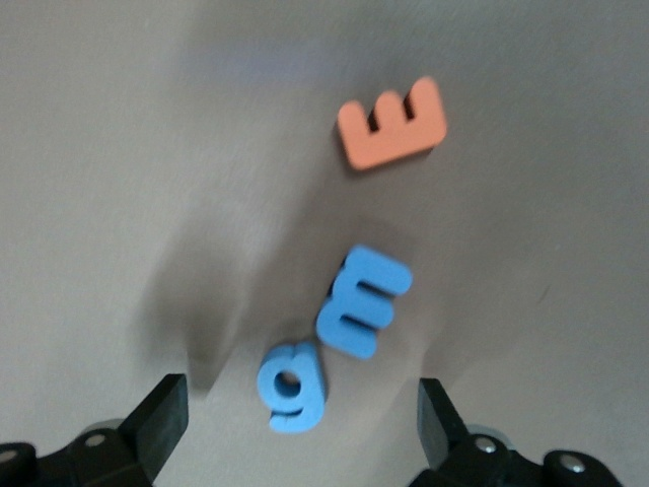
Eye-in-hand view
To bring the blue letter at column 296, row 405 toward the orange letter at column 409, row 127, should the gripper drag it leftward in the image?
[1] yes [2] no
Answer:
2
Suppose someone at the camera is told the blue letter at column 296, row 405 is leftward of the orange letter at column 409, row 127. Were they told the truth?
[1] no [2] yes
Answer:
2
